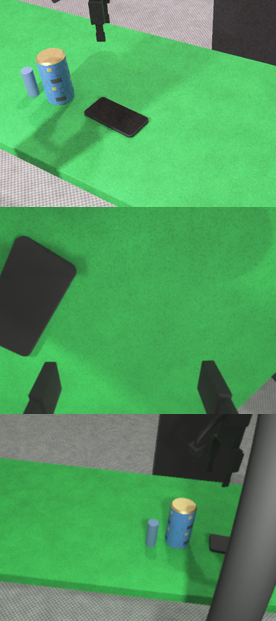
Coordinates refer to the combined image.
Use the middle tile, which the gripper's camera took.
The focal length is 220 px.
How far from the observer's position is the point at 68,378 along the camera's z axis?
0.301m

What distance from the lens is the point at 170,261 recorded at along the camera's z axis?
0.238 meters

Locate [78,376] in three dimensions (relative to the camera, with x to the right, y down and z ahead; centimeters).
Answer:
(-8.3, 9.3, 30.0)

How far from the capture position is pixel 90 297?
0.250 m

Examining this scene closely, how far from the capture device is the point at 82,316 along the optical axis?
0.853 feet

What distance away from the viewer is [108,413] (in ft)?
1.096

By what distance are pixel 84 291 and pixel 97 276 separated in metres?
0.024

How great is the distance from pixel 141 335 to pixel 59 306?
0.349 ft

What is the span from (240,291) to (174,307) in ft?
0.248

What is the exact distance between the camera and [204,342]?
0.287m

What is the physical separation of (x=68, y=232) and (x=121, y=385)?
21.3 centimetres

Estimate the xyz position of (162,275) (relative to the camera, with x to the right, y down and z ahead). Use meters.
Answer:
(0.026, -0.039, 0.244)

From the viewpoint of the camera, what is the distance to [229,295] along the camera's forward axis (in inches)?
10.25

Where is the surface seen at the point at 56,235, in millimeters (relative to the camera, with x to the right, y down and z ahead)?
(-84, -77, 219)

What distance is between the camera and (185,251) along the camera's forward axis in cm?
23.5

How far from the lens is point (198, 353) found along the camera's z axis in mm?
294
